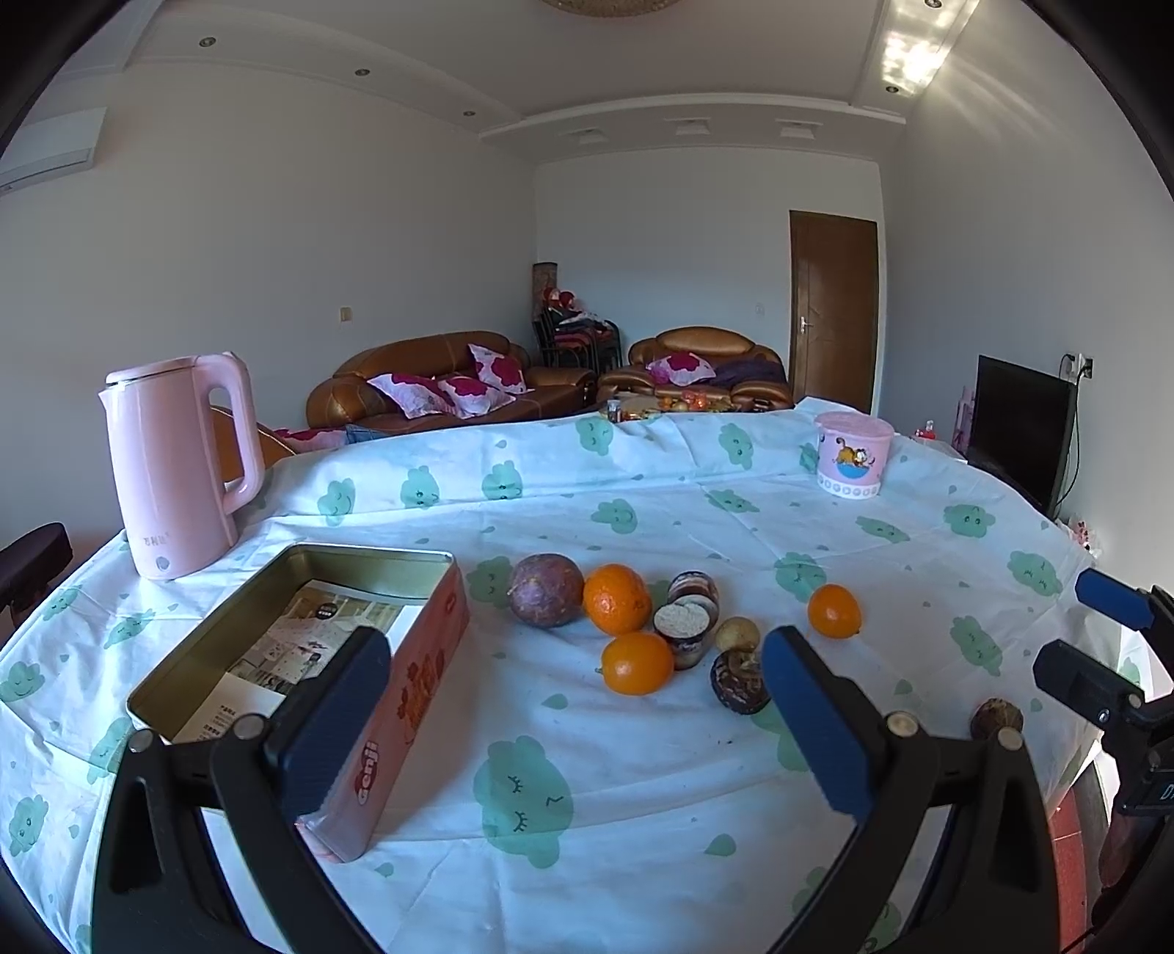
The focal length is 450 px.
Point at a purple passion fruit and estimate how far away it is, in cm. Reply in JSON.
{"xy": [546, 590], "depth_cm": 27.0}
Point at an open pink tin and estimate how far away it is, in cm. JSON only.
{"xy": [433, 661], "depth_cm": 23.5}
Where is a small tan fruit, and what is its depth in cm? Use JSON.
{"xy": [737, 632], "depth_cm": 24.6}
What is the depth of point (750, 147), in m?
3.103
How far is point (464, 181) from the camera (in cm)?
306.5
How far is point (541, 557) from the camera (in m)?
0.287
